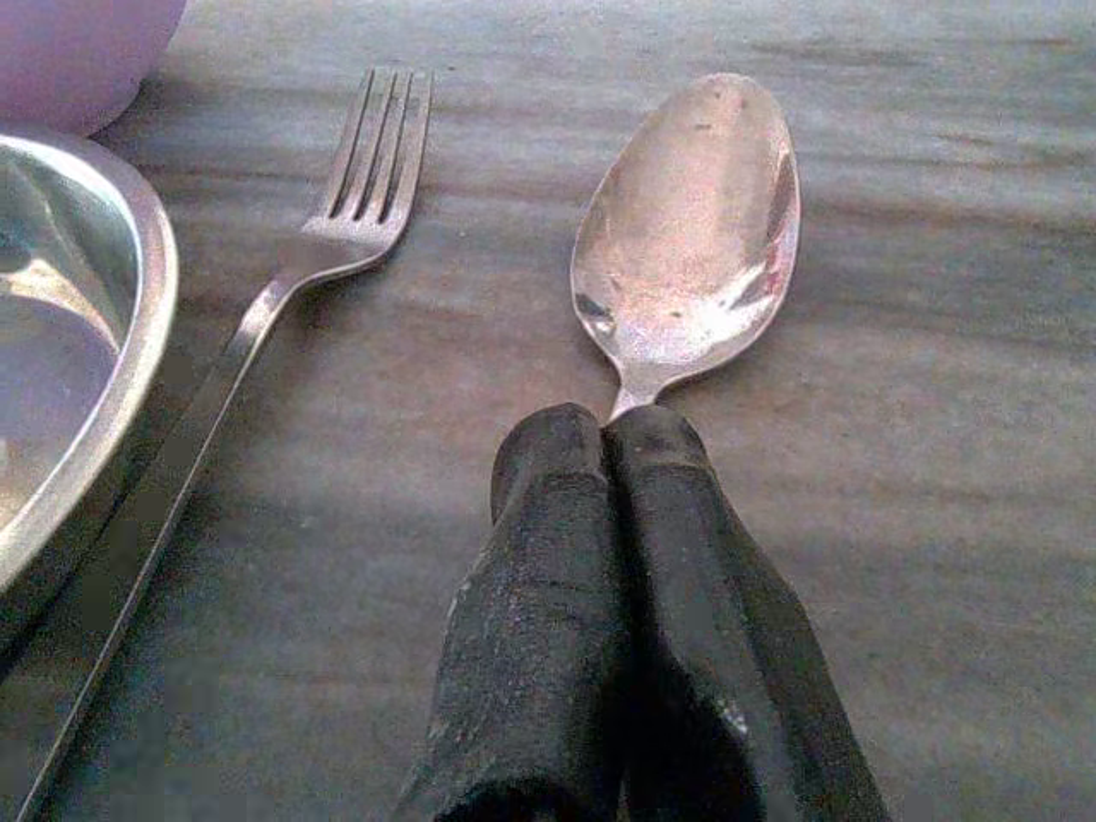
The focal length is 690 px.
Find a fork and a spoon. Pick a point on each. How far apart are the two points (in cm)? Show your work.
Fork: pixel (327, 257), depth ≈ 13.2 cm
Spoon: pixel (689, 223), depth ≈ 13.1 cm
Offset in the image plane ≈ 7.0 cm
Depth offset = 13.2 - 13.1 = 0.1 cm
Total distance = √(offset in the image plane² + depth offset²) = √(7.0² + 0.1²) = 7.0 cm
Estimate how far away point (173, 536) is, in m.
0.099
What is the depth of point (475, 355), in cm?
11.7
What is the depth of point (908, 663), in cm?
8.4
